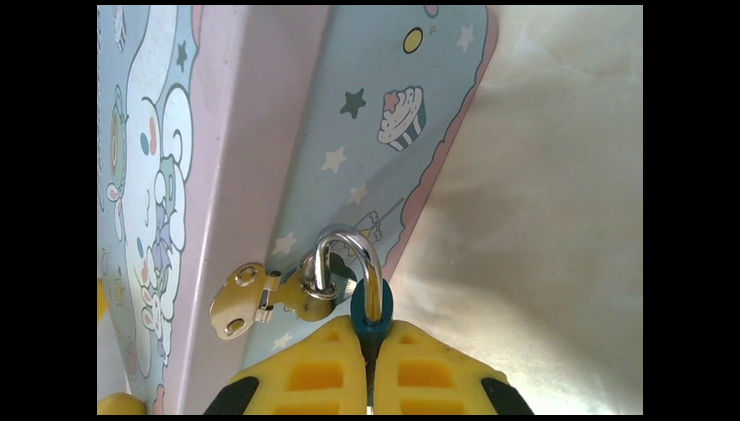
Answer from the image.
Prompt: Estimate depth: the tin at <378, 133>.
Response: I'd estimate 81 mm.

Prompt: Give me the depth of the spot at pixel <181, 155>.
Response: The spot at pixel <181, 155> sits about 69 mm away.

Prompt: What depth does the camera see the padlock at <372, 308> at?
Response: Maybe 85 mm.

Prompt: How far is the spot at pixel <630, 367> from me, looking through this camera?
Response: It's 80 mm away.

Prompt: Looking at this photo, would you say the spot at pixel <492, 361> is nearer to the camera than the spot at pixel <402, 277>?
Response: yes

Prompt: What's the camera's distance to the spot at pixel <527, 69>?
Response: Maybe 92 mm.

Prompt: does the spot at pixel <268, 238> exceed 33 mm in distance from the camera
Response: yes

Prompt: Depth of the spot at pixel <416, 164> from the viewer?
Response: 100 mm, roughly.

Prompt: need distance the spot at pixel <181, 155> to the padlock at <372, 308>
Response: Roughly 56 mm in a straight line.

